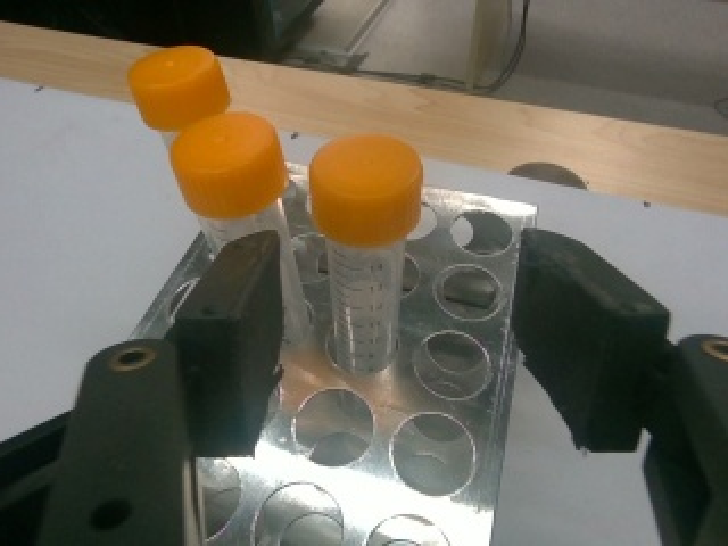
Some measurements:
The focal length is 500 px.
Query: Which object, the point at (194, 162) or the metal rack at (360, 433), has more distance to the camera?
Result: metal rack at (360, 433)
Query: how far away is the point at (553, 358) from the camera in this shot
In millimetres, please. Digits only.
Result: 85
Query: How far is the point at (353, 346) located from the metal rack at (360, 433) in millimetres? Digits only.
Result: 20
